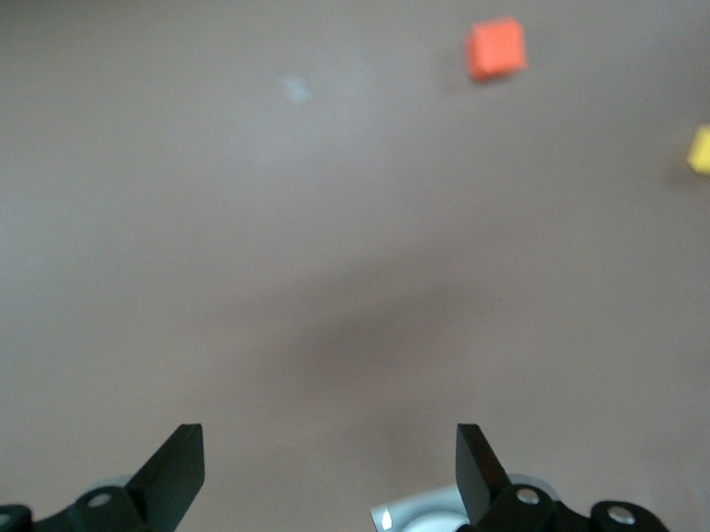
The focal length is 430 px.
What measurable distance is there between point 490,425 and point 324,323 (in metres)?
0.30

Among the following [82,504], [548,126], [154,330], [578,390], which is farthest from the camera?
[578,390]

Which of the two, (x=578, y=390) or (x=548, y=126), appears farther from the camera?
(x=578, y=390)

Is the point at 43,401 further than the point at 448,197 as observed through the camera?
Yes

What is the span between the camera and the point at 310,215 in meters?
0.58

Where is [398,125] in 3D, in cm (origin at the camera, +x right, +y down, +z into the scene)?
(5.2, -18.9, 55.8)

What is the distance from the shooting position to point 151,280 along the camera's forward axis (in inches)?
23.30

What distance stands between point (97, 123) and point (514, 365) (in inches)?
26.04

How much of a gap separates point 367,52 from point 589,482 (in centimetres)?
73.2

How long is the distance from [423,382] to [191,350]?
34.2cm

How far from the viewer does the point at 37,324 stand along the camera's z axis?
23.61 inches

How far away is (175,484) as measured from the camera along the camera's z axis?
128 mm

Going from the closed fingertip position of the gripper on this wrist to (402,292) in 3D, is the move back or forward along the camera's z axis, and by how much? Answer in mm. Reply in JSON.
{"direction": "forward", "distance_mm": 443}

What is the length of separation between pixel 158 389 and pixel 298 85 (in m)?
0.47

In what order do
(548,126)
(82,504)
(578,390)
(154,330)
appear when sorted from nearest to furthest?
(82,504) → (548,126) → (154,330) → (578,390)

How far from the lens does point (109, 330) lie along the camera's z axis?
0.60 metres

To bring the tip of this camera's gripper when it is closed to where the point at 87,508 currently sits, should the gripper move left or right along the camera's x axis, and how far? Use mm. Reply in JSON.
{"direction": "left", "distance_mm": 54}

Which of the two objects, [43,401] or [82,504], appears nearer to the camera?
[82,504]

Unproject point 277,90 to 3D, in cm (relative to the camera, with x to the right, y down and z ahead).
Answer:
(-10.2, -22.9, 54.3)

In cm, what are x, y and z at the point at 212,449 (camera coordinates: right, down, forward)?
(-22.3, 27.3, 65.2)

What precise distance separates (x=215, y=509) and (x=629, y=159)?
0.80 m

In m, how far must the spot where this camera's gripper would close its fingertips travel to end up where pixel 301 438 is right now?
0.53

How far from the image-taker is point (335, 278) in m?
0.60

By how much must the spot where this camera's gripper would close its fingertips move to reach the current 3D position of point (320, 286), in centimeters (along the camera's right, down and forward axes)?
(-4.3, -4.0, 43.8)

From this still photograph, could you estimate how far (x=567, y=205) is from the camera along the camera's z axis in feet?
1.93

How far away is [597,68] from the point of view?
1.803 feet

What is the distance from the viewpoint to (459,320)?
0.62 metres
